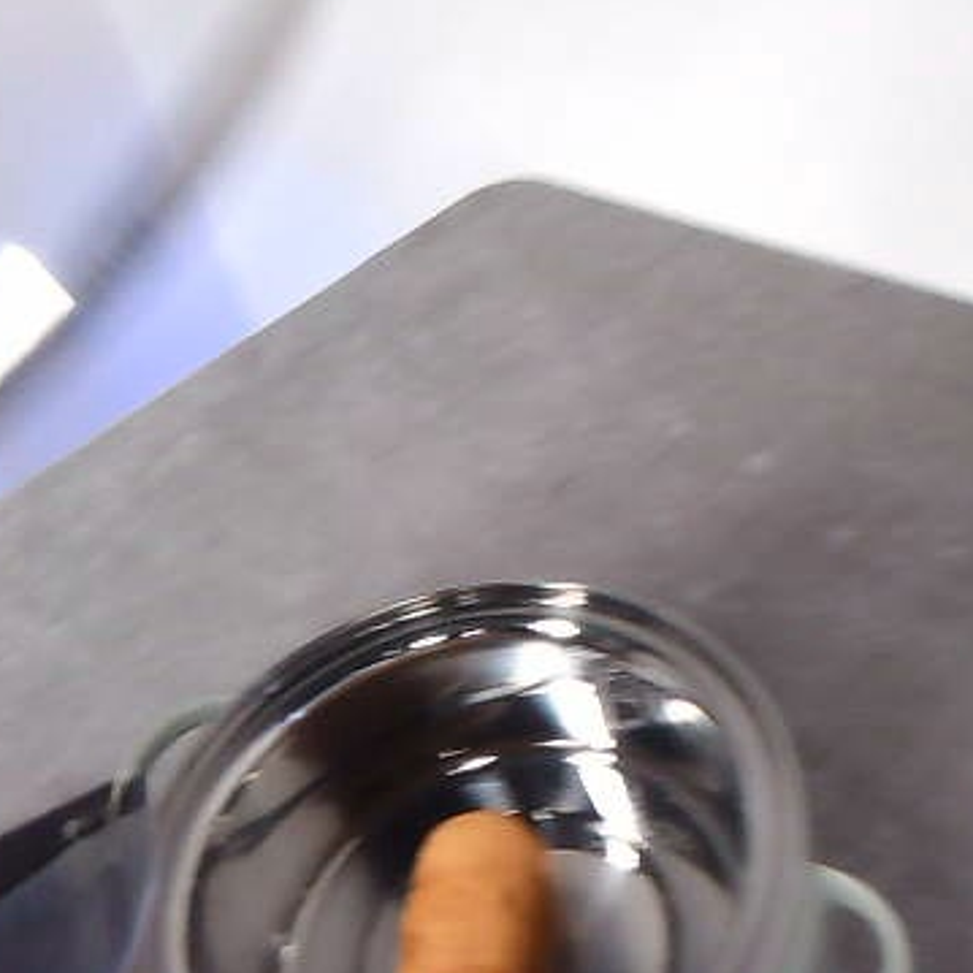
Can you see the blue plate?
no
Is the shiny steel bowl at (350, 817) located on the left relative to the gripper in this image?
yes
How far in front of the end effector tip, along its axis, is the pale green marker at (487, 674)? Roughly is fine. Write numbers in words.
can't see any pale green marker
